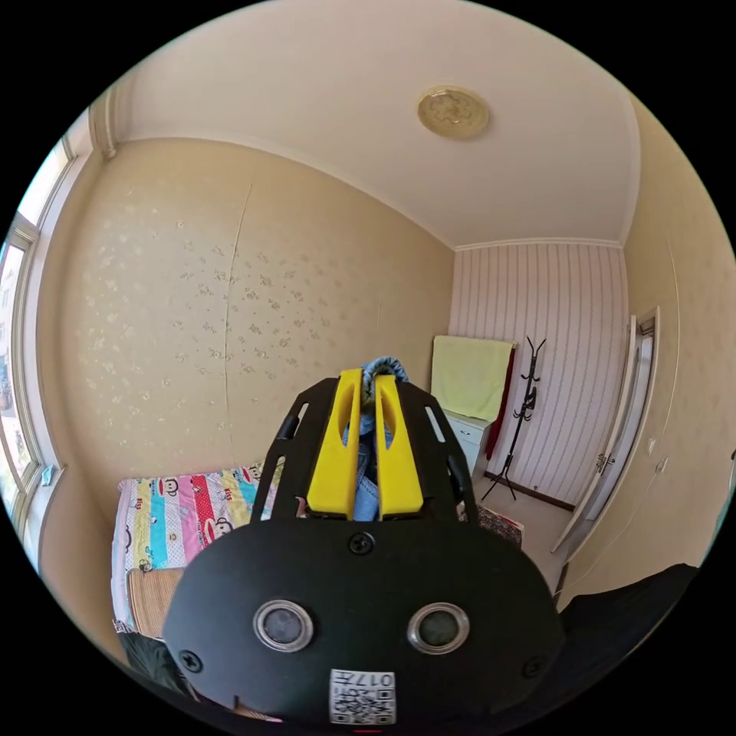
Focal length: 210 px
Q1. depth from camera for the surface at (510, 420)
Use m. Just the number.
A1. 2.42

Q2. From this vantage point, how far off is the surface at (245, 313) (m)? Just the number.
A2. 1.35

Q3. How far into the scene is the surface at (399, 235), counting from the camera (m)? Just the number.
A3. 2.09

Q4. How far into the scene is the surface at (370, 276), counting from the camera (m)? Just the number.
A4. 1.98

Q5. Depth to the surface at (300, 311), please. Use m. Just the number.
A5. 1.62

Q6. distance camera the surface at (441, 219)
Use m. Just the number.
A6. 2.09

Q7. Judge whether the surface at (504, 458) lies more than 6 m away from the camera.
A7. no

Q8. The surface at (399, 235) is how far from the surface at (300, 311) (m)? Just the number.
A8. 1.44

